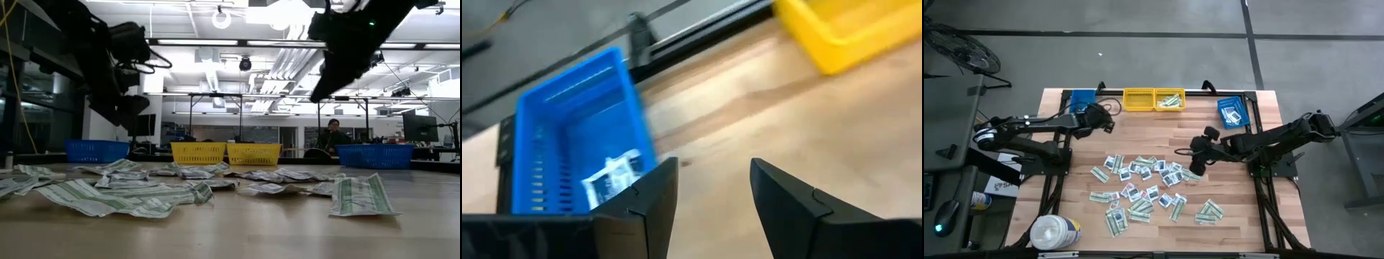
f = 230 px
(1) How far away does the blue bin @ x=570, y=136 sit from the point where this was shot, in cm? Roughly is fine. Reply in plain English.
Solution: The depth is 25 cm.
(2) How far must the end effector travel sideways and vertically to aim directly at the yellow bin @ x=842, y=28, in cm? Roughly is fine. Reply in plain English.
Solution: You'd go 13 cm right and 7 cm up.
(3) Is the yellow bin @ x=842, y=28 still farther away than 30 cm along the line the tool tip is pointing?
Solution: No.
(4) Sideways move to line up with the blue bin @ x=570, y=136, please. Answer in cm. Roughly is fine. Reply in plain English.
Solution: 15 cm left to line up with the blue bin @ x=570, y=136.
